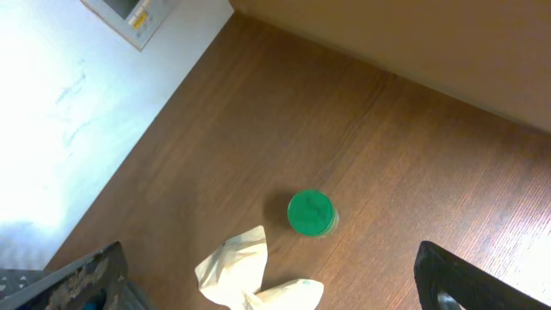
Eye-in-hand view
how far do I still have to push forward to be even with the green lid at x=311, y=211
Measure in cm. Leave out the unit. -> 25.8
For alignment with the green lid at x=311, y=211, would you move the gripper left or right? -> right
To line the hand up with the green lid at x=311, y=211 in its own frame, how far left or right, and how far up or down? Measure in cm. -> 5.3 to the right, then 17.0 down
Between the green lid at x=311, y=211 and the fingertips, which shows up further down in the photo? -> the fingertips
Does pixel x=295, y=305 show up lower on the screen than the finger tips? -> yes
